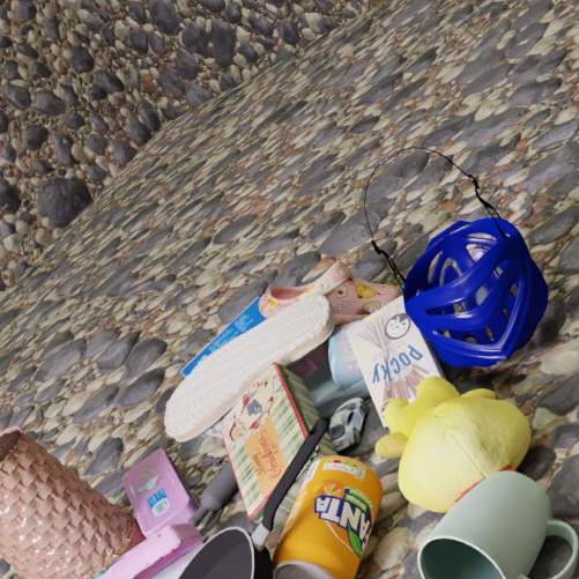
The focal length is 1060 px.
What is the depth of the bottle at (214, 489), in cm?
128.0
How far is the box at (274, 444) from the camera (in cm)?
120.1
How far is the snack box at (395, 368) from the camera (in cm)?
118.3
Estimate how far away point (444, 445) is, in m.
0.96
